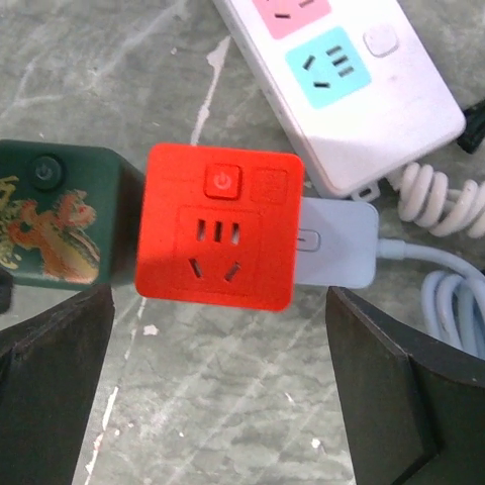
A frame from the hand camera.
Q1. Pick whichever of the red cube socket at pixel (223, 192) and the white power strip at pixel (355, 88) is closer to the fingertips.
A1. the red cube socket

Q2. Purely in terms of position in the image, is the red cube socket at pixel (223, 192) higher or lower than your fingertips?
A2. higher

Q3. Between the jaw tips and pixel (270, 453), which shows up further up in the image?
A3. the jaw tips

